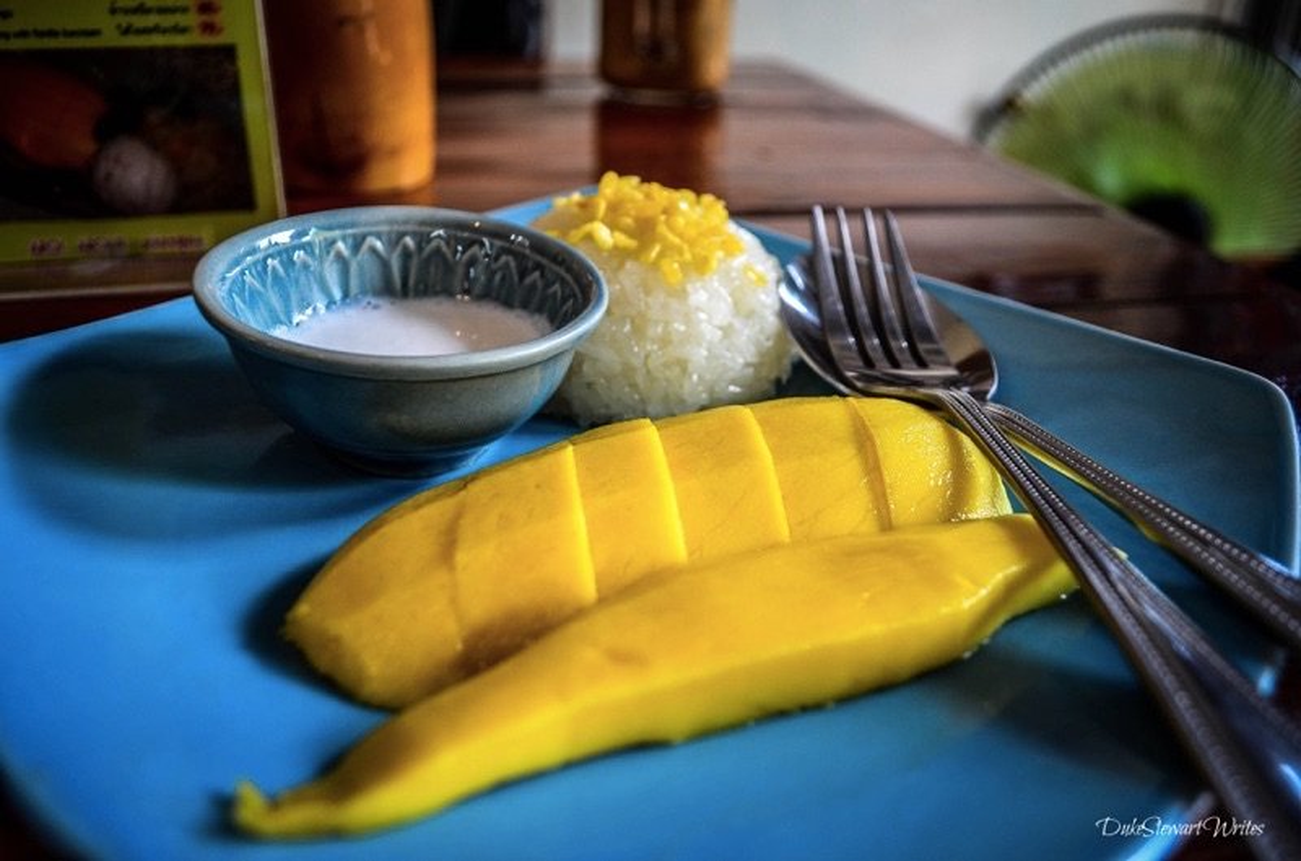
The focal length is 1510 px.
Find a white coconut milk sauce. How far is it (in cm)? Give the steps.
Pixel: (415, 326)
Opposite edges: (272, 332), (548, 323)
Span in the image = √((548 - 272)² + (332 - 323)²) = 276 px
Actual span ≈ 6.0 cm
Depth = focal length × actual span / span in the image = 1510 × 6.0 / 276 = 32.8 cm
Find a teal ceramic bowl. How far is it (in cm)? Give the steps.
Pixel: (399, 386)
Opposite edges: (204, 314), (581, 340)
Span in the image = √((581 - 204)² + (340 - 314)²) = 378 px
Actual span ≈ 7.7 cm
Depth = focal length × actual span / span in the image = 1510 × 7.7 / 378 = 30.8 cm
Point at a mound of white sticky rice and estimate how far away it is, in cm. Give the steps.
Pixel: (675, 326)
Opposite edges: (578, 352), (779, 310)
Span in the image = √((779 - 578)² + (352 - 310)²) = 205 px
Actual span ≈ 4.8 cm
Depth = focal length × actual span / span in the image = 1510 × 4.8 / 205 = 35.4 cm
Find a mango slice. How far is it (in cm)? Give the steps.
Pixel: (688, 664)
Opposite edges: (239, 814), (1046, 547)
Span in the image = √((1046 - 239)² + (814 - 547)²) = 850 px
Actual span ≈ 14.0 cm
Depth = focal length × actual span / span in the image = 1510 × 14.0 / 850 = 24.9 cm
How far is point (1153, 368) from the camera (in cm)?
35.5
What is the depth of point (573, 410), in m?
0.35
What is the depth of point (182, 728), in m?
0.24
